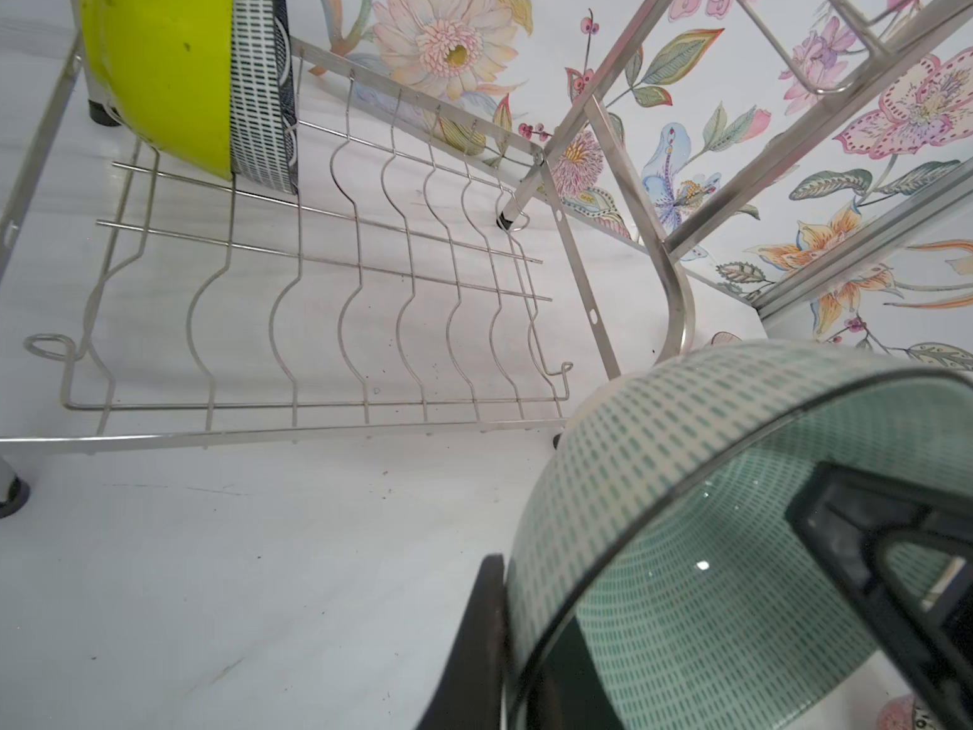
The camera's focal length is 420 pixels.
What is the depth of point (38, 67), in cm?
26.8
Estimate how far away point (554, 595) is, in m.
0.06
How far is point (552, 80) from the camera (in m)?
0.47
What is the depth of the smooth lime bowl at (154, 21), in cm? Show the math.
Actual size ≈ 5.8 cm
Edge pixels: (96, 77), (230, 77)
Size in pixels = 230 - 96 = 134 px
Distance = focal length · actual size / size in pixels = 420 · 5.8 / 134 = 18.2 cm
